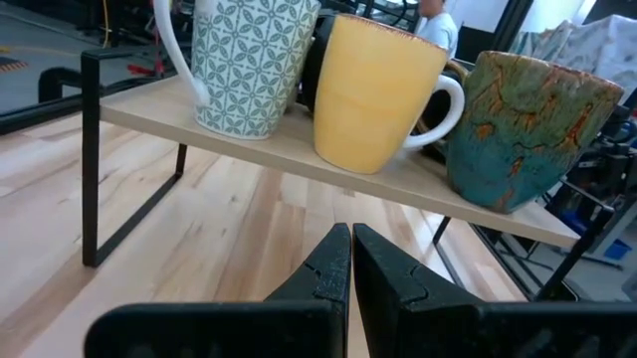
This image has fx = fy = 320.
Ranking the surface at (311,227) and the surface at (244,98) by depth, the farther comes out as the surface at (311,227).
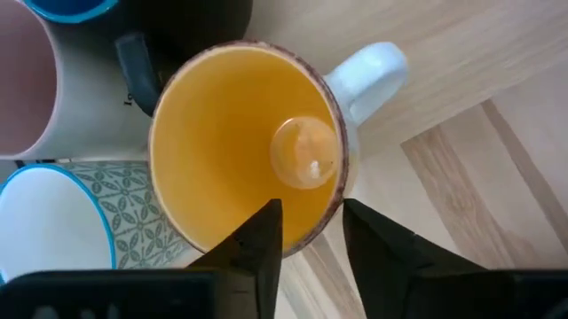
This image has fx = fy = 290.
Ranking the surface at (289,154) and the surface at (51,276) by depth, the farther comes out as the surface at (289,154).
